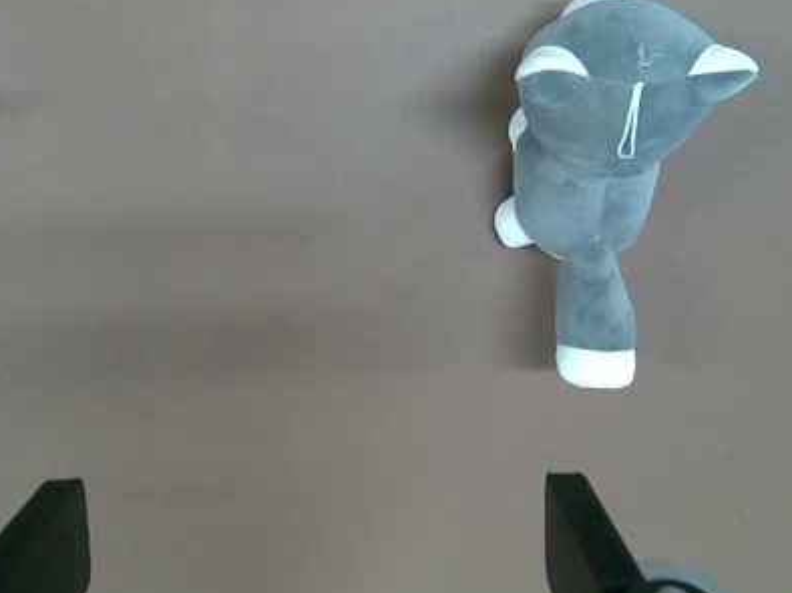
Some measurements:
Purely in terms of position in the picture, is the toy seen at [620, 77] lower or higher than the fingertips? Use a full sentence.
In the picture, the toy seen at [620, 77] appears higher than the fingertips.
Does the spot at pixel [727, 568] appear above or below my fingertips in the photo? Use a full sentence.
The spot at pixel [727, 568] appears below the fingertips in the photo.
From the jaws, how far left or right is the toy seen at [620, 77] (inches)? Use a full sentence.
The side-to-side move that centers the gripper on the toy seen at [620, 77] is 6.2 inches to the right.
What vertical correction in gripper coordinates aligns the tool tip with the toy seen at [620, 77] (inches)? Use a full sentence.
The up/down offset of the toy seen at [620, 77] from the tool axis, in the end effector's frame, is 4.0 inches up.
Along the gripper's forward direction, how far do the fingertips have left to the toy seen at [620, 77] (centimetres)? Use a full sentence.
To be level with the toy seen at [620, 77], the gripper must still advance 29.6 centimetres.
